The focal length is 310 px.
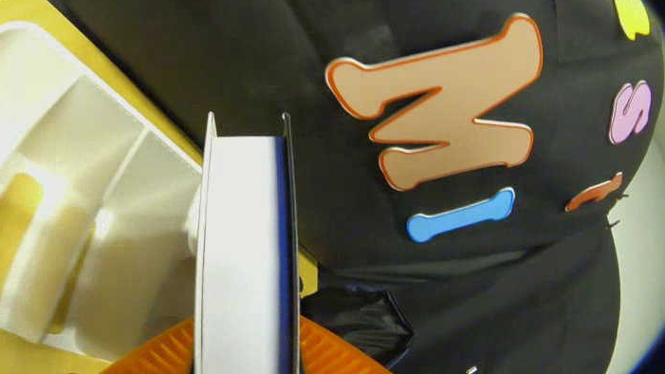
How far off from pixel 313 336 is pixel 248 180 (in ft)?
0.258

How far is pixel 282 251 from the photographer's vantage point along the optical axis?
0.360 ft

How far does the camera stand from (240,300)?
0.317 feet

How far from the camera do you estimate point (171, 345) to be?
0.291 feet

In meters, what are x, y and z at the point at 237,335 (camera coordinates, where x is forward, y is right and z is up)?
(0.090, -0.030, -0.059)

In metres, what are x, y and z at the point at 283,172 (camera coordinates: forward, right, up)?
(0.127, -0.021, 0.007)

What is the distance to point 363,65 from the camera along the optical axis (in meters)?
0.303

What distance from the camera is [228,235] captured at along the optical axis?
10.8cm

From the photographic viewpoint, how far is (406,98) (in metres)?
0.334

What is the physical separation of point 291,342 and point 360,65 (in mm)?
297

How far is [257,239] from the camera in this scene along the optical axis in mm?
110

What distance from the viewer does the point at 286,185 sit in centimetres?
12.4

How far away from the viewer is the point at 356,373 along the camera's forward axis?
8.6cm

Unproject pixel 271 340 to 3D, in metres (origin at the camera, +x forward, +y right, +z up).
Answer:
(0.091, -0.018, -0.060)
